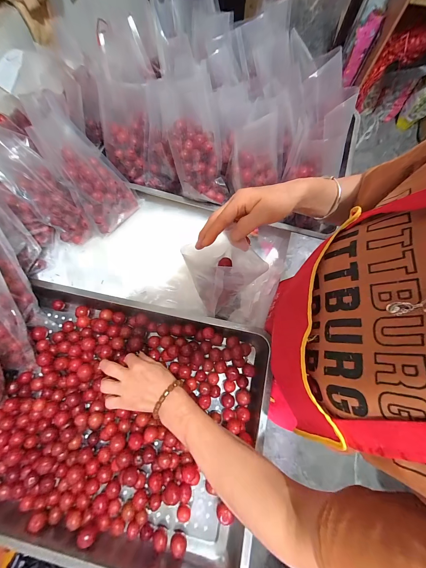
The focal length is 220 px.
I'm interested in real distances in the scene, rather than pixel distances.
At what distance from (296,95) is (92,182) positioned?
426 millimetres

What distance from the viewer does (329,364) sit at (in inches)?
7.99

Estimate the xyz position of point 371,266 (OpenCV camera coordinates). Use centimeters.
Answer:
(13.7, -1.7, 19.6)

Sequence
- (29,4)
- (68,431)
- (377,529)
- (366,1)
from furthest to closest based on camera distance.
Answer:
(366,1) → (29,4) → (68,431) → (377,529)

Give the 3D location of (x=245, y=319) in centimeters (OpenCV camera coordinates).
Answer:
(6.6, 6.9, 46.0)

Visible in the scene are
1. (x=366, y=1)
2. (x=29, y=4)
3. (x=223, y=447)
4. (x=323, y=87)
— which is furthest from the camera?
(x=366, y=1)

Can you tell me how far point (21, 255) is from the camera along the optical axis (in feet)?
1.44

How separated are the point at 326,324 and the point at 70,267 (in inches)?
20.50

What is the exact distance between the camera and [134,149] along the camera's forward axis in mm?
459

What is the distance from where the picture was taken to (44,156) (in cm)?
42.0

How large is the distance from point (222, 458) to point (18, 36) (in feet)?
4.68

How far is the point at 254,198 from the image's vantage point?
0.26 meters

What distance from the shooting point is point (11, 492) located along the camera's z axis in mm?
370

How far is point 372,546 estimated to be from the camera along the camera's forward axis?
16.9 centimetres

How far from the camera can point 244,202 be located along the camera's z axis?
26.4 centimetres

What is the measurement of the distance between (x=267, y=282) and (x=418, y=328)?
319mm

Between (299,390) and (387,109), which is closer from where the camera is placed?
(299,390)

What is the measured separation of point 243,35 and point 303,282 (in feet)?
1.57

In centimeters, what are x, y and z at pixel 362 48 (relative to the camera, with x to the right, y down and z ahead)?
(85.5, -136.0, 126.9)

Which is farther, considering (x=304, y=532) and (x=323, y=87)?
(x=323, y=87)

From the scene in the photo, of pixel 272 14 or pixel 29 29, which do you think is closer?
pixel 272 14

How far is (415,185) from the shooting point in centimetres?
20.2

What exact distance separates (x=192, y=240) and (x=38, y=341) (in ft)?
1.24
